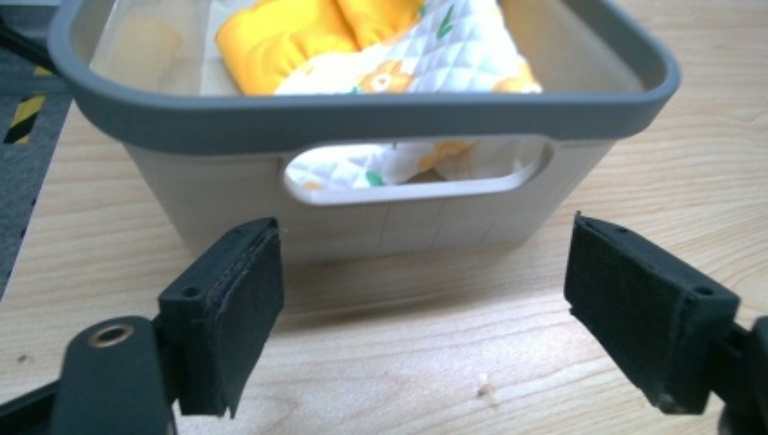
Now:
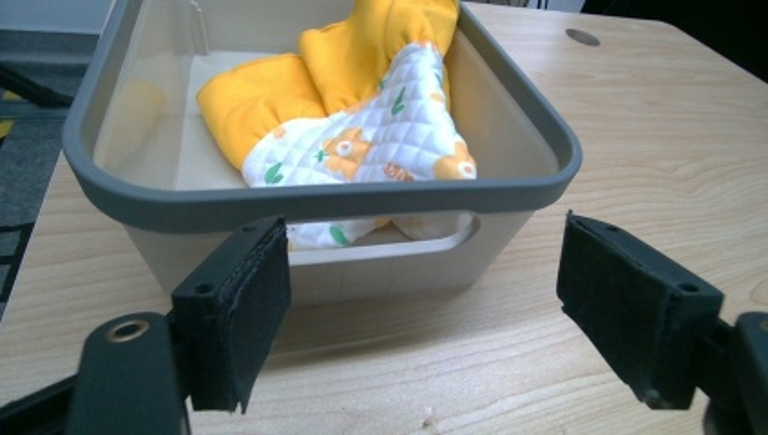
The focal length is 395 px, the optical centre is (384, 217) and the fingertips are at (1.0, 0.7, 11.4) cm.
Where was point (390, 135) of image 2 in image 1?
[437, 61]
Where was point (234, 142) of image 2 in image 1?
[257, 82]
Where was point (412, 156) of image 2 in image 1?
[464, 82]
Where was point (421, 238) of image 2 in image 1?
[475, 178]
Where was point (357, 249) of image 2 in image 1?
[403, 187]
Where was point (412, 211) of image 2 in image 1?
[468, 133]
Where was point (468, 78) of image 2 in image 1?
[521, 12]
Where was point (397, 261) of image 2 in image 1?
[449, 204]
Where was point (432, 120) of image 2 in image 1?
[488, 36]
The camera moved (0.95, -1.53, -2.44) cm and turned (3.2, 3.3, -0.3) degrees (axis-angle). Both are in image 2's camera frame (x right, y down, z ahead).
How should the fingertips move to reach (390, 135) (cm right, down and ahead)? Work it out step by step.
Match in image 1: (437, 61)
Lens distortion: small
With the camera's turn undone = (437, 61) rotated by (-3.2, -3.3, 0.3) degrees = (414, 87)
Disparity in y = 87 - 135 = -48 px
Pixels from centre = 87 - 217 = -130 px
Depth = (focal length * move down - pixels from centre * move ahead) / disparity = (395 * (-1.53) - (-130) * (-2.44)) / (-48) = (-604.35 - 317.2) / (-48) = -921.55 / (-48) = 19.2 cm
Right of the camera = (x - centre x) * depth / focal length = (390 - 384) * 19.2 / 395 = 0.3 cm
Down from the camera = (y - centre y) * depth / focal length = (135 - 217) * 19.2 / 395 = -4.0 cm
Offset = (right, down, depth) - fingertips = (0.3, -4.0, 19.2) - (1.0, 0.7, 11.4) = (-0.7, -4.7, 7.8) cm
Between the fingers? no
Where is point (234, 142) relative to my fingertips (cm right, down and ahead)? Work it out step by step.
Match in image 1: (257, 82)
Lens distortion: small
With the camera's turn undone = (257, 82) rotated by (-3.2, -3.3, 0.3) degrees = (235, 103)
Disparity in y = 103 - 142 = -39 px
Pixels from centre = 103 - 217 = -114 px
Depth = (focal length * move down - pixels from centre * move ahead) / disparity = (395 * (-1.53) - (-114) * (-2.44)) / (-39) = (-604.35 - 278.16) / (-39) = -882.51 / (-39) = 22.6 cm
Right of the camera = (x - centre x) * depth / focal length = (234 - 384) * 22.6 / 395 = -8.6 cm
Down from the camera = (y - centre y) * depth / focal length = (142 - 217) * 22.6 / 395 = -4.3 cm
Offset = (right, down, depth) - fingertips = (-8.6, -4.3, 22.6) - (1.0, 0.7, 11.4) = (-9.6, -5.0, 11.2) cm
Between the fingers? no
